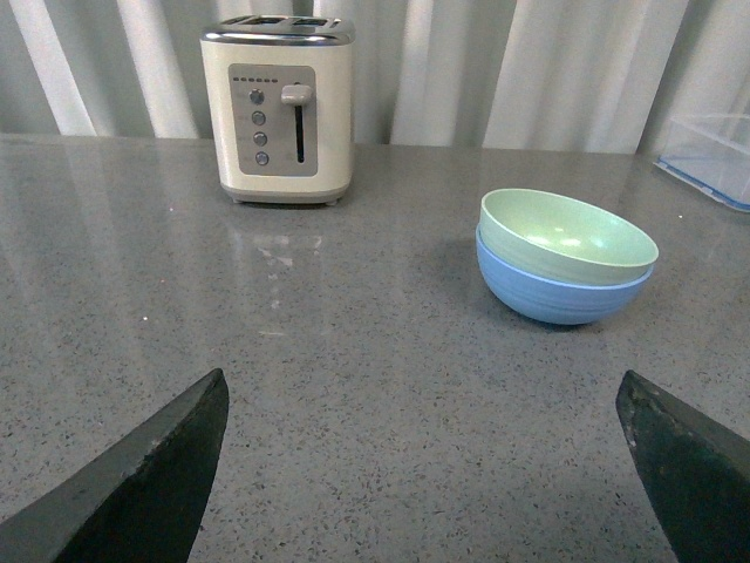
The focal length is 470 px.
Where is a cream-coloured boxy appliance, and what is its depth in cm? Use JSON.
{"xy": [277, 69], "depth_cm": 45.0}
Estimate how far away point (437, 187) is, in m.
0.621
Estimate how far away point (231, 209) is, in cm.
53.5
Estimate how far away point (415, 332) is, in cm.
35.5
